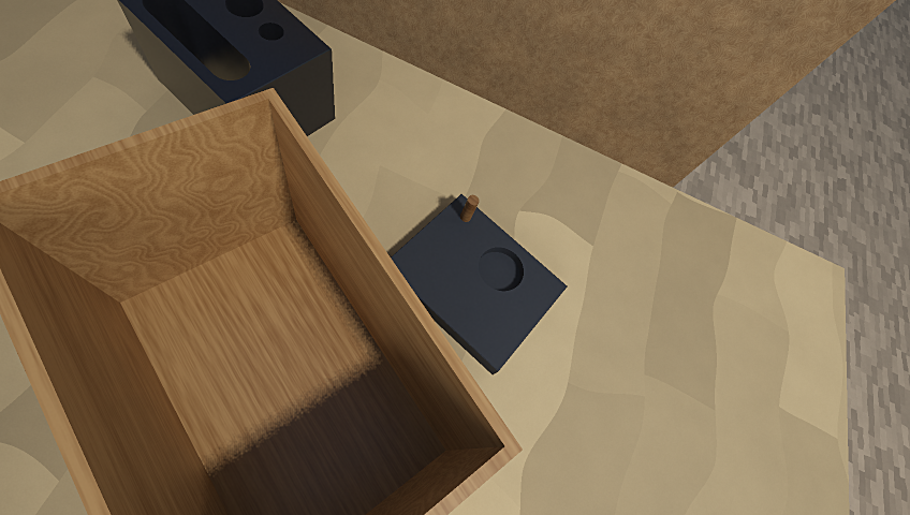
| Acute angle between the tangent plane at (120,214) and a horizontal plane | 90 degrees |
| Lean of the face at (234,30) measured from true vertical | 90 degrees |
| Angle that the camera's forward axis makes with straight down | 26 degrees |
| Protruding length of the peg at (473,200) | 2.4 centimeters |
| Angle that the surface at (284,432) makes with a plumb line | 90 degrees |
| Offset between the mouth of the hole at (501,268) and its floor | 0.8 centimeters |
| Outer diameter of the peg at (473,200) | 0.8 centimeters |
